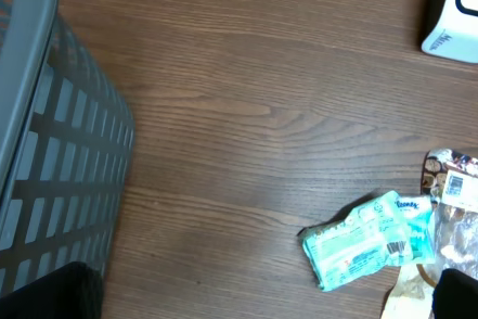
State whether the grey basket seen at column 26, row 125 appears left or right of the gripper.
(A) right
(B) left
B

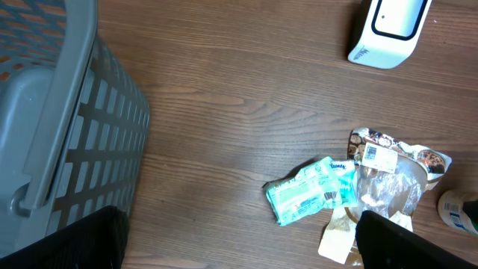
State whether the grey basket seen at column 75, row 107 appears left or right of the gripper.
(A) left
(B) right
A

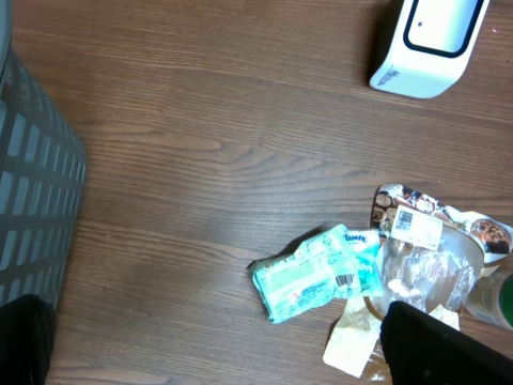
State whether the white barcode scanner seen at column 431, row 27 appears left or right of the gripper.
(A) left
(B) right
B

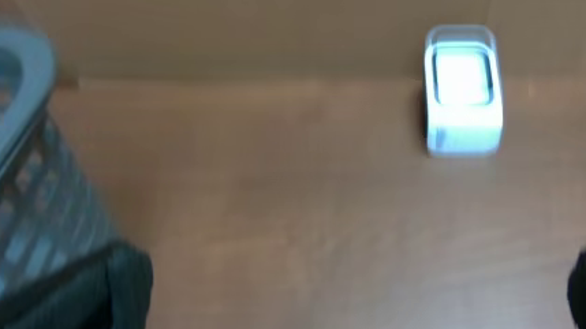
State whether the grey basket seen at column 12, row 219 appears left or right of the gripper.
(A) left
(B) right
A

